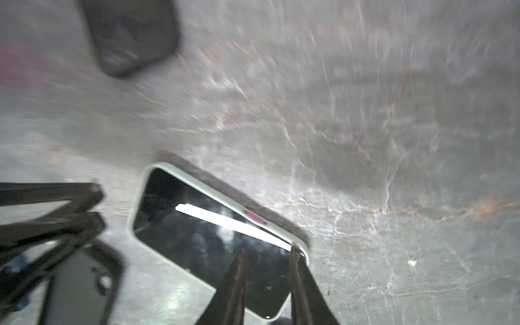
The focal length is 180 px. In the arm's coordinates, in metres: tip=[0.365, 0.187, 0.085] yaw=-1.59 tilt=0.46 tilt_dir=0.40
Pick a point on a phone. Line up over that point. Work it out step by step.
Phone: at (187, 221)
Spot straight below the gripper: (278, 218)
Error right in the image ≈ -0.080 m
Error up in the image ≈ -0.007 m
Image right, in the arm's axes = (cos(yaw), sin(yaw)) = (cos(-1.59), sin(-1.59)) = (-0.019, -1.000)
Image up, in the arm's axes = (-sin(yaw), cos(yaw)) = (1.000, -0.019)
Move = error right × image right + error up × image up = -0.080 × (-0.019, -1.000) + (-0.007) × (1.000, -0.019) = (-0.005, 0.080) m
New position = tip + move = (0.365, 0.187) + (-0.005, 0.080) = (0.360, 0.267) m
Distance to move = √((-0.005)² + 0.080²) = 0.080 m
Already lined up (within 0.02 m)? 0.080 ≥ 0.02, so no
